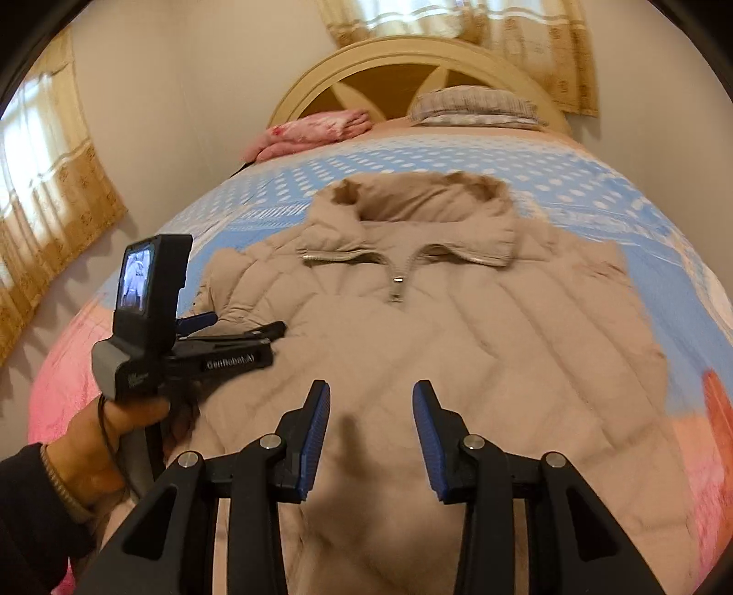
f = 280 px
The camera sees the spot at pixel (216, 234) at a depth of 54.6 cm.
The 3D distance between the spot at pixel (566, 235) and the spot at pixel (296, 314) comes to 32.3 cm.
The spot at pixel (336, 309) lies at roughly 24.2 cm from the camera.
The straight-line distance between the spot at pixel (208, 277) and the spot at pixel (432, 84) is 152.3 cm.
